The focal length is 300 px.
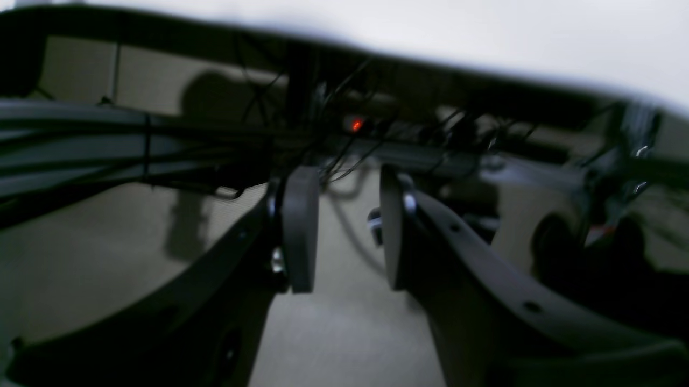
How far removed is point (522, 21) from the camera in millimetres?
162

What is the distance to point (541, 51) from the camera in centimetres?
16.4

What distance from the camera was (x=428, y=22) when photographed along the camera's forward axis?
16.9 centimetres

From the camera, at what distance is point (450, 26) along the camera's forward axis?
168 mm

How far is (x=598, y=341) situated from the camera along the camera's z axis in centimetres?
4.5

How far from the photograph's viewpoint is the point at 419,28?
170mm

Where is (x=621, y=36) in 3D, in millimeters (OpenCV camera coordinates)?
(148, -85, 156)

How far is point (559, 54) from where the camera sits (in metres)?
0.163

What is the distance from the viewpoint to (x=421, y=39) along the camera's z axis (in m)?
0.172

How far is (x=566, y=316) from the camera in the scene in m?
0.050
